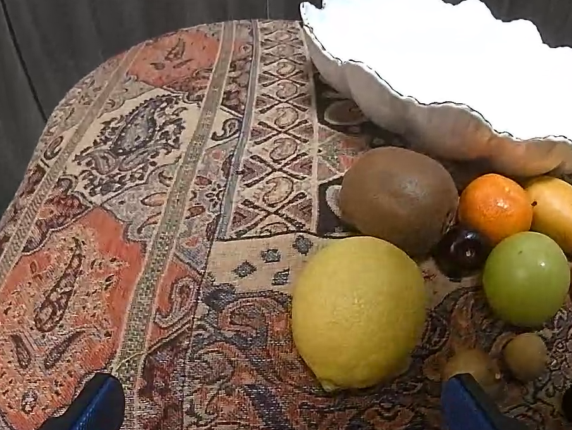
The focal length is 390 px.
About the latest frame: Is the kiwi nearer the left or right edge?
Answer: right
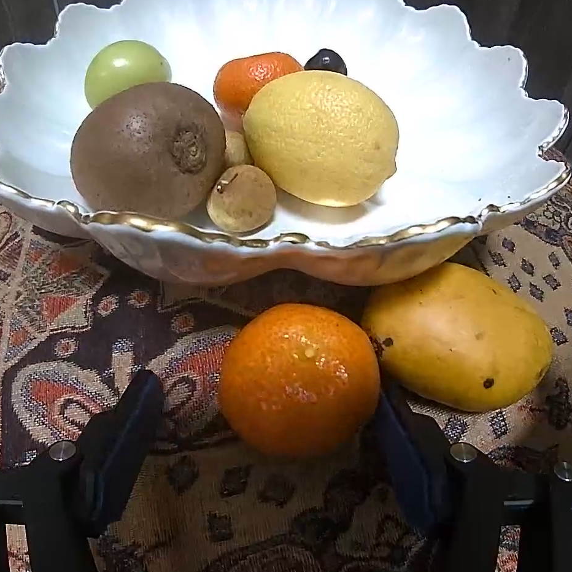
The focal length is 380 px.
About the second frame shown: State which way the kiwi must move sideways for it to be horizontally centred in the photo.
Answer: right
